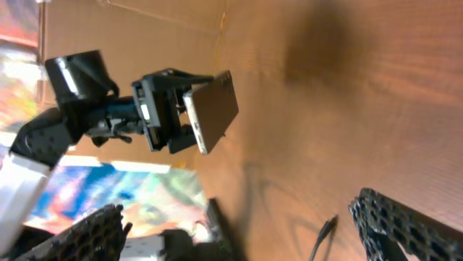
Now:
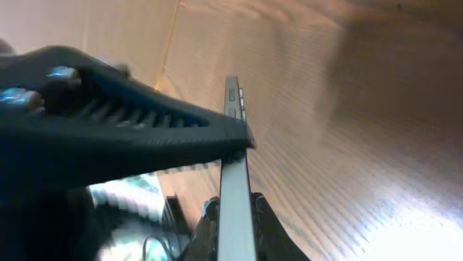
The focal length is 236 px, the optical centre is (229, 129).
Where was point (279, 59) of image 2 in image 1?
[269, 96]
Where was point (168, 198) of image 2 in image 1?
[209, 199]
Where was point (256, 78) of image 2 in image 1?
[258, 108]
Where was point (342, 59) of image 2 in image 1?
[292, 95]
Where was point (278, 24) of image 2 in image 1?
[267, 77]
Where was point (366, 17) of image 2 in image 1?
[299, 74]
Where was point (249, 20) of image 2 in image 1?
[254, 75]
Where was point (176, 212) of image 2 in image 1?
[216, 206]
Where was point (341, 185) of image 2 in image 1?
[294, 155]
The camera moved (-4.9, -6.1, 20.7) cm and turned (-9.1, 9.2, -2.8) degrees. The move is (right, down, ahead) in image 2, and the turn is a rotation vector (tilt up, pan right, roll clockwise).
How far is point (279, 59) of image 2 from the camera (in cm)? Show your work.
Match in image 1: (269, 96)
Lens distortion: small
With the camera's turn undone = (269, 96) rotated by (9.1, -9.2, 2.8) degrees = (234, 58)
Shift in x = 234 - 279 = -45 px
Pixels from centre = 234 - 229 = 5 px
Depth = (focal length * move right - pixels from centre * move ahead) / shift = (236 * (-4.9) - 5 * 20.7) / (-45) = (-1156.4 - 103.5) / (-45) = -1259.9 / (-45) = 28.0 cm
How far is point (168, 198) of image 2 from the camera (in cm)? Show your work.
Match in image 1: (209, 199)
Lens distortion: small
With the camera's turn undone = (209, 199) rotated by (9.1, -9.2, 2.8) degrees = (169, 159)
Shift in y = 159 - 198 = -39 px
Pixels from centre = 159 - 129 = 30 px
Depth = (focal length * move down - pixels from centre * move ahead) / shift = (236 * (-6.1) - 30 * 20.7) / (-39) = (-1439.6 - 621) / (-39) = -2060.6 / (-39) = 52.8 cm
